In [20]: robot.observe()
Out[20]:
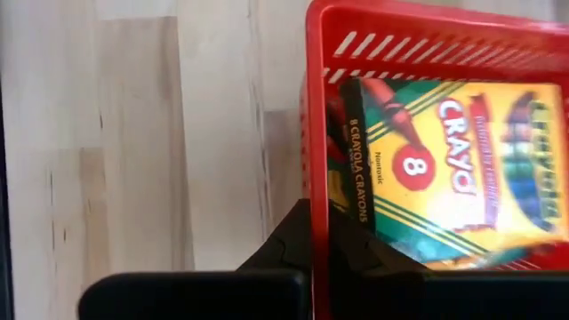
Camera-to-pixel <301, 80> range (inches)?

6.3 in

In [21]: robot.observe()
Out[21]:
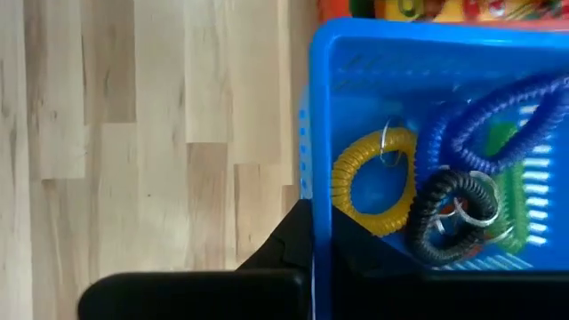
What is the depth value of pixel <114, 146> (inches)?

10.3 in

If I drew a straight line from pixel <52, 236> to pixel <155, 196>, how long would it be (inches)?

3.6 in

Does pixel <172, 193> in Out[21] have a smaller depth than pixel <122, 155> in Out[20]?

nope

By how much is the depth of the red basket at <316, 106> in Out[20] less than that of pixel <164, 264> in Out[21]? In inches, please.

7.4 in

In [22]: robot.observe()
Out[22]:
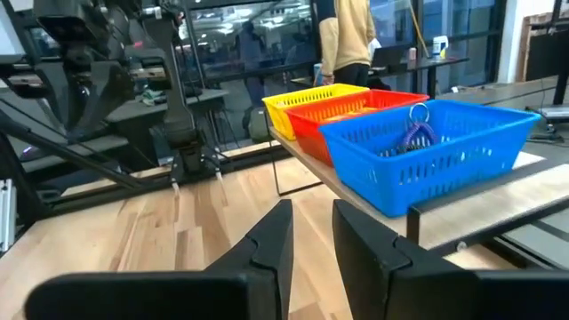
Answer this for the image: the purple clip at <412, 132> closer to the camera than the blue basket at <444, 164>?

nope

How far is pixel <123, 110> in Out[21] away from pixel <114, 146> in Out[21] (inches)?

1.3 in

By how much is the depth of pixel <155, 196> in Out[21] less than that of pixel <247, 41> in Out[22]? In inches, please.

127.4 in

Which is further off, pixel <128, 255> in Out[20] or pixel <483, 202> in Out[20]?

pixel <128, 255> in Out[20]

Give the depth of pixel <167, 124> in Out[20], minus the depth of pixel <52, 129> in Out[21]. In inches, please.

-3.8 in

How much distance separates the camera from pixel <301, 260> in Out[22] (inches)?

16.1 in

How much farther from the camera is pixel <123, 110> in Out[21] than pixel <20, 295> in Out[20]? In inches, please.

4.5 in

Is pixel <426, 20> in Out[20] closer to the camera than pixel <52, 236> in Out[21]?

yep

